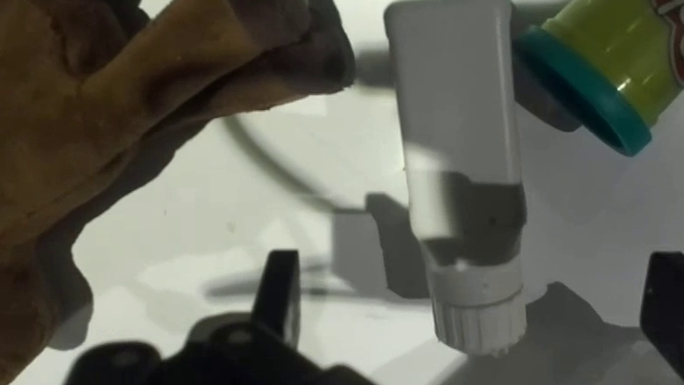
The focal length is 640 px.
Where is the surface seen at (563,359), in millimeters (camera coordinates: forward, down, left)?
(262, 68, -90)

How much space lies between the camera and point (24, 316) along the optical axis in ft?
0.80

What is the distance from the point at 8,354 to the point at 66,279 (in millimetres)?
45

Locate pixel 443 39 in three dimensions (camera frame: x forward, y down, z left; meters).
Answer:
(0.181, -0.043, -0.029)

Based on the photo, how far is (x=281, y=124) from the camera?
242 millimetres

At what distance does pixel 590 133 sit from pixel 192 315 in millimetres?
177

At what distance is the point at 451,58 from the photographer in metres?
0.18

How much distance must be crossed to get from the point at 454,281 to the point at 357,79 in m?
0.08

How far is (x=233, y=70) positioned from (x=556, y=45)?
93 mm

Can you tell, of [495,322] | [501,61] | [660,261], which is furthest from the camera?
[495,322]

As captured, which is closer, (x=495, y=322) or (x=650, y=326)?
(x=650, y=326)

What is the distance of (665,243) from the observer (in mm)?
239

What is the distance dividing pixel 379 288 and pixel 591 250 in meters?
0.08

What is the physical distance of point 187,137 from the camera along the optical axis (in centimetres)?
24.9

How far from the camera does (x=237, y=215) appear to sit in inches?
10.18

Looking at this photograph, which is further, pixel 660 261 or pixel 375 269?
pixel 375 269

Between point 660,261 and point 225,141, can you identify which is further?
point 225,141

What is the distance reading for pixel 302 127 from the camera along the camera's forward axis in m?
0.24

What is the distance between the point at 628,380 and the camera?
253mm

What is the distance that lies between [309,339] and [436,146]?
121 millimetres

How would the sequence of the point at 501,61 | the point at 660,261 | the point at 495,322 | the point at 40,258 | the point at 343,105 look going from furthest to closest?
the point at 40,258
the point at 343,105
the point at 495,322
the point at 501,61
the point at 660,261

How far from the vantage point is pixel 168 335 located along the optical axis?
284 millimetres

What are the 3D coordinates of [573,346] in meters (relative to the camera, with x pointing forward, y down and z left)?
(0.259, 0.062, -0.093)
